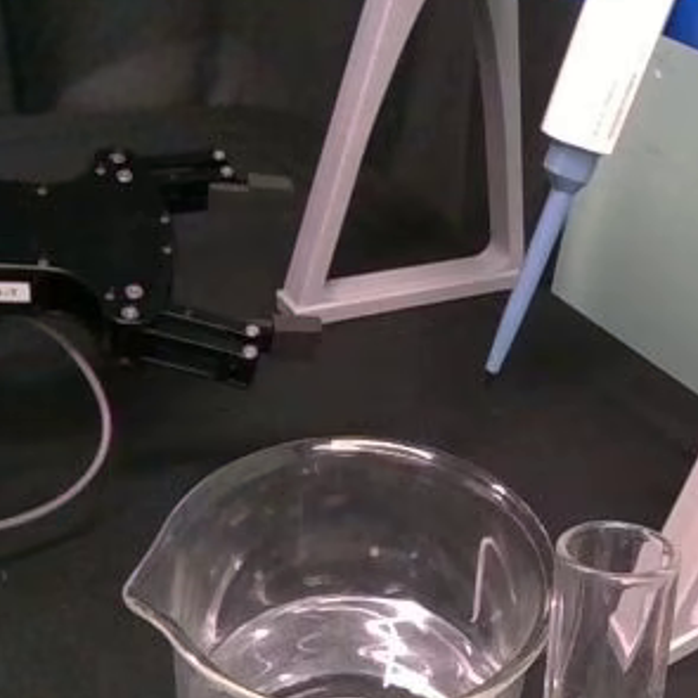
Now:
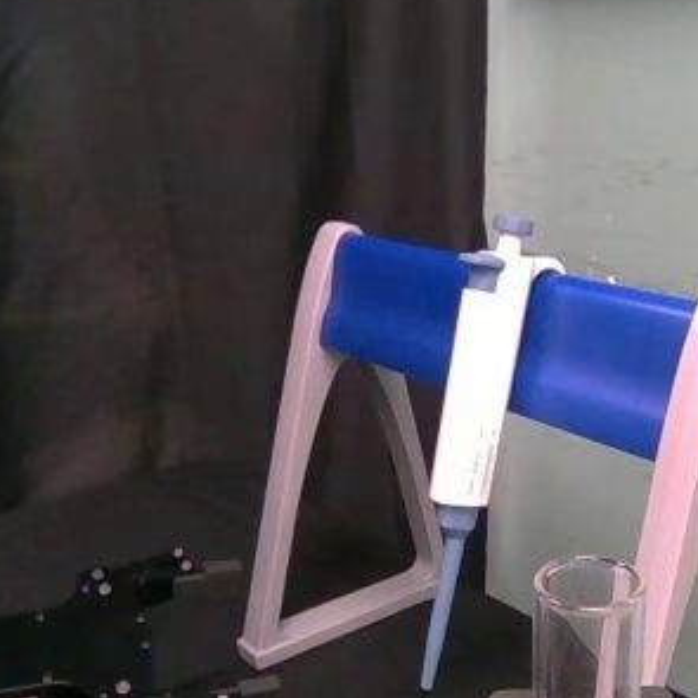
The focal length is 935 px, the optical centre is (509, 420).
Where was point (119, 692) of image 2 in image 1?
[129, 296]
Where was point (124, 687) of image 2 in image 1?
[135, 291]
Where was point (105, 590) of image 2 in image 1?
[124, 177]
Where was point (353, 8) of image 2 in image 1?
out of view
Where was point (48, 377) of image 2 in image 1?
out of view
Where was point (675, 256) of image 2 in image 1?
out of view
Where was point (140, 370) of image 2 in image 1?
out of view
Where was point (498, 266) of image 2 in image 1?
out of view
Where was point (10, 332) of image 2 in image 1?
out of view
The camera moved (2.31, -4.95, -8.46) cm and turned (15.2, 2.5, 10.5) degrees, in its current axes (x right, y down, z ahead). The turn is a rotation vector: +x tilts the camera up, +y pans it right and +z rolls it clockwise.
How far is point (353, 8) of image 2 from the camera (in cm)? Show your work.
Same point in image 1: out of view, so can't triangulate
Depth ~ 85.5 cm
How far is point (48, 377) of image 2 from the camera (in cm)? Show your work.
Same point in image 1: out of view, so can't triangulate
Depth ~ 80.8 cm
